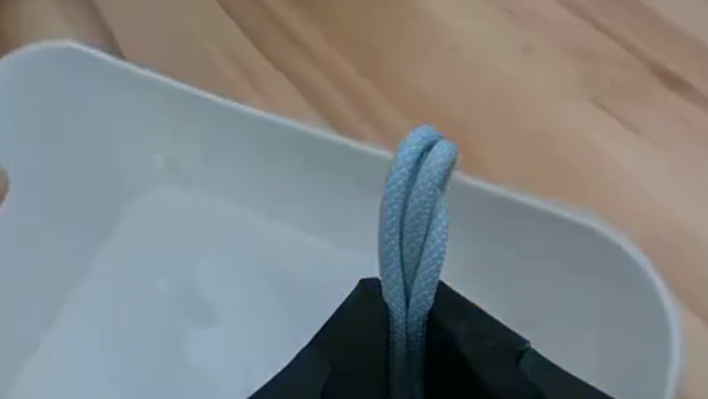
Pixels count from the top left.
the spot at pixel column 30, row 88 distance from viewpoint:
0.161 m
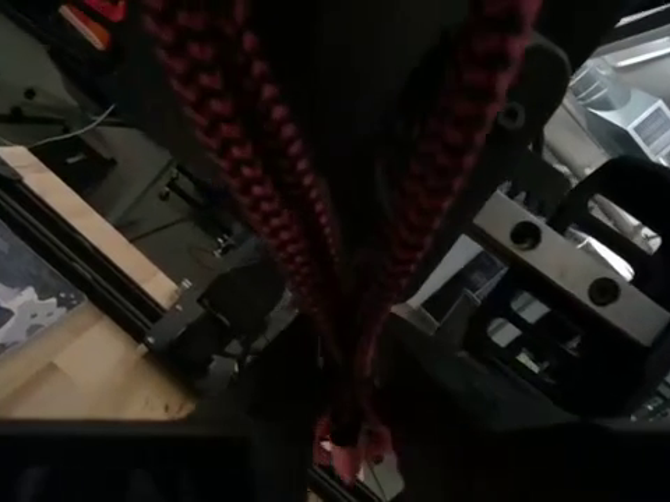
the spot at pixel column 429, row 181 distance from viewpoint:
0.069 m
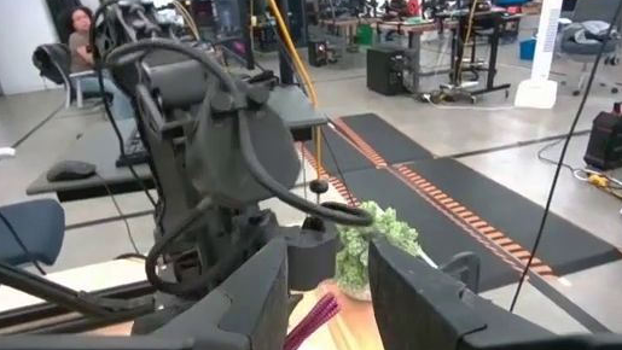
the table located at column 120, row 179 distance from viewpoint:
0.966 m
